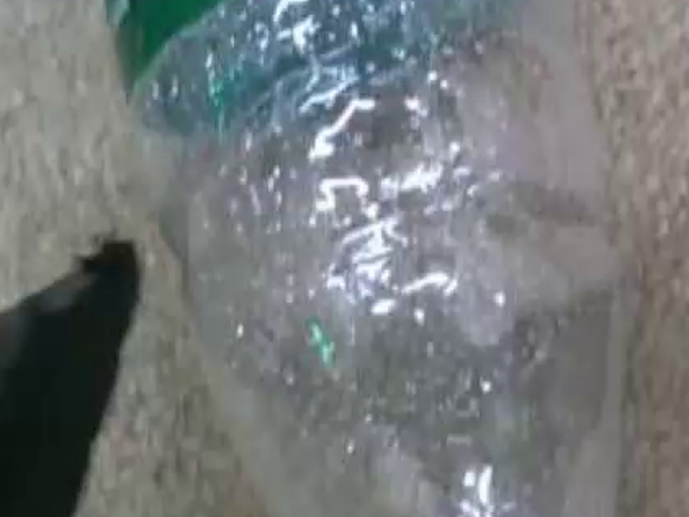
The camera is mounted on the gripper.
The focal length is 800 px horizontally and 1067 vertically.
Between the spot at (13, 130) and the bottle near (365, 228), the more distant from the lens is the spot at (13, 130).
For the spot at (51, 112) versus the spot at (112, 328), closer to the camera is the spot at (112, 328).
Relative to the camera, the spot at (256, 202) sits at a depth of 0.10 meters.
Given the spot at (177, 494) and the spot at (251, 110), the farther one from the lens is the spot at (177, 494).
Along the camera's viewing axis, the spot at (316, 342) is 0.10 meters out.
